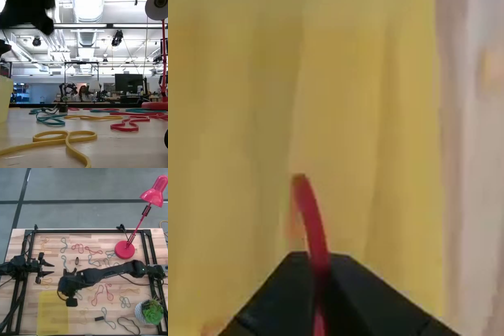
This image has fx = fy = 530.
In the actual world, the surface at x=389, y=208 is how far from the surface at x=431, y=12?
Roughly 11.7 centimeters.
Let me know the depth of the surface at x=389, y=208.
26.7 centimeters from the camera.
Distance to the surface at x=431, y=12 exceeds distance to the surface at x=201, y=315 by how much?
I'd say 6.0 centimeters.
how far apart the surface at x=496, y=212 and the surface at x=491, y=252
Roughly 2.0 centimeters in a straight line.
